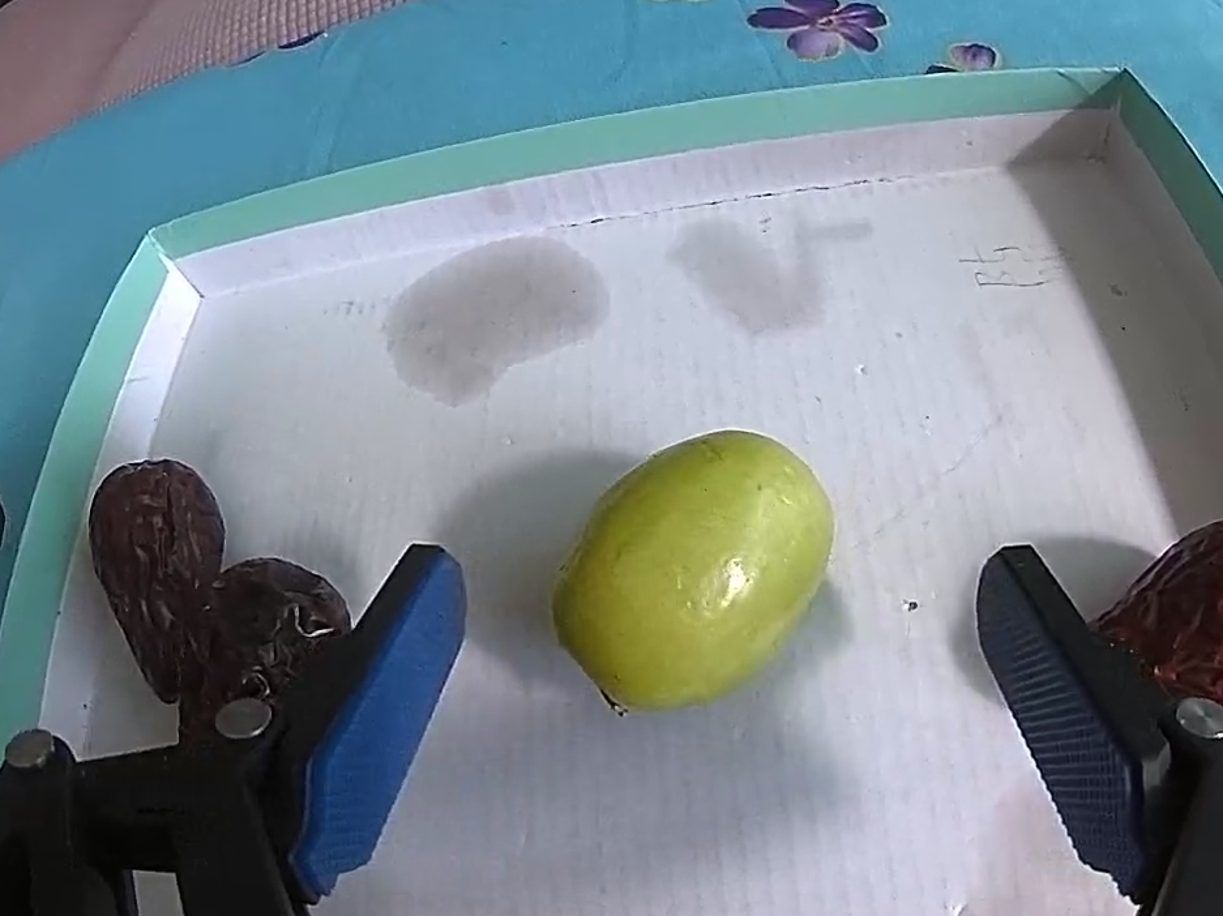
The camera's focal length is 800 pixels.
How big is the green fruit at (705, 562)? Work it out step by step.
True size ≈ 4.8 cm
Endpoints: (578, 665), (815, 475)
Apparent size = √((815 − 578)² + (665 − 475)²) = 304 px
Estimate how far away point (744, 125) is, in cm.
19.2
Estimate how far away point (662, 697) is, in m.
0.115
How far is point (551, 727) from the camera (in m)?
0.132
